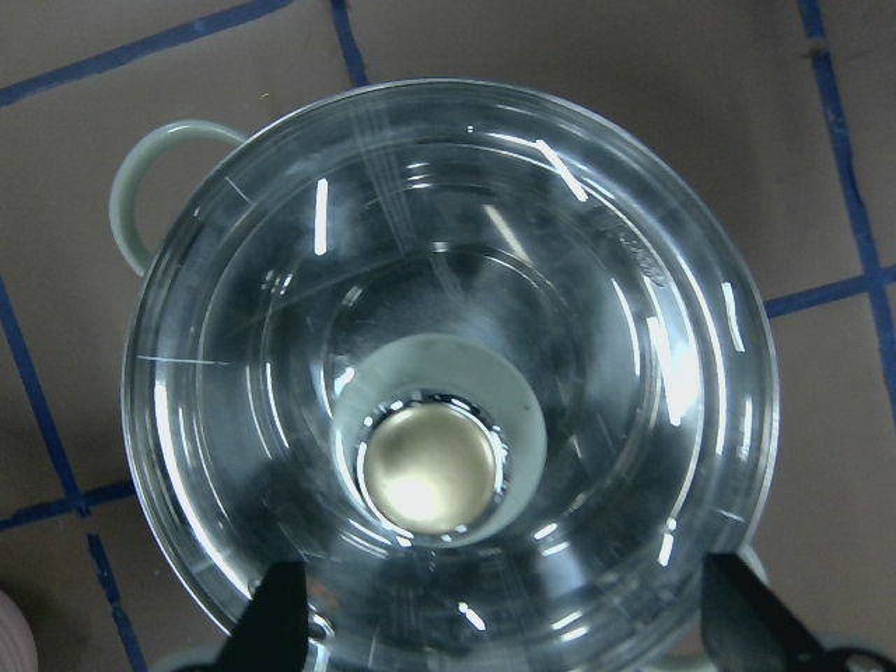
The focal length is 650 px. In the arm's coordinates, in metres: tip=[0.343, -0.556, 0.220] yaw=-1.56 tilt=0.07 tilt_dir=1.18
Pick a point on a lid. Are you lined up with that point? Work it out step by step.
Lid: pixel (630, 350)
Going straight down, the gripper lands at: (499, 527)
Error right in the image ≈ 0.060 m
Error up in the image ≈ 0.041 m
Image right, in the arm's axes = (cos(yaw), sin(yaw)) = (cos(-1.56), sin(-1.56)) = (0.011, -1.000)
Image up, in the arm's axes = (-sin(yaw), cos(yaw)) = (1.000, 0.011)
Move = error right * image right + error up * image up = 0.060 * (0.011, -1.000) + 0.041 * (1.000, 0.011) = (0.042, -0.060) m
Goal = tip + move = (0.343, -0.556) + (0.042, -0.060) = (0.385, -0.616) m
Length of the move = sqrt(0.042^2 + (-0.060)^2) = 0.073 m
Lined up (within 0.02 m)? 0.073 >= 0.02, so no
